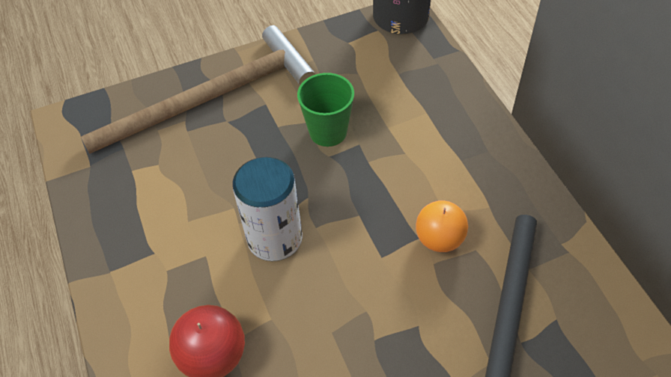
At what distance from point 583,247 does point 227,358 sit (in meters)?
0.428

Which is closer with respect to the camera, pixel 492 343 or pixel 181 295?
pixel 492 343

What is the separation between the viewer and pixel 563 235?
32.85 inches

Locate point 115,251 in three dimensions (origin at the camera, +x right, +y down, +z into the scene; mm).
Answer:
(-263, 76, 843)

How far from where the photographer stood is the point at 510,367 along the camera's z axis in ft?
2.374

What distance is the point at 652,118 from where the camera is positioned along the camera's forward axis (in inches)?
42.26

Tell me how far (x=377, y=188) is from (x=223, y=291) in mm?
228

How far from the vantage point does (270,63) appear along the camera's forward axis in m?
0.985

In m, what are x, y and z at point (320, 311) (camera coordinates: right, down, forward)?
(-0.017, 0.138, 0.789)

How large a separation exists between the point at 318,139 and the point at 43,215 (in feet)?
3.686

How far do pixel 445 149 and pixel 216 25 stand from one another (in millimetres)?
1414

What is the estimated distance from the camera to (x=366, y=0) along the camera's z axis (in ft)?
7.215

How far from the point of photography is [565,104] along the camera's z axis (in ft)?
4.222

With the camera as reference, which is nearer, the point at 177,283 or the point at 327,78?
the point at 177,283

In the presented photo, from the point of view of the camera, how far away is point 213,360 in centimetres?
69.9

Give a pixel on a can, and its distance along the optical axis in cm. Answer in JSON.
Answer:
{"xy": [268, 208], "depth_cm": 73.3}

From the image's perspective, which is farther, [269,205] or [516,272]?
[516,272]

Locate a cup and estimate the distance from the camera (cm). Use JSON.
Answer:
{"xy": [326, 100], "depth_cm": 92.6}

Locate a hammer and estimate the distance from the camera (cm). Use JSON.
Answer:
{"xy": [205, 91], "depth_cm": 95.8}

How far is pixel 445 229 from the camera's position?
787mm
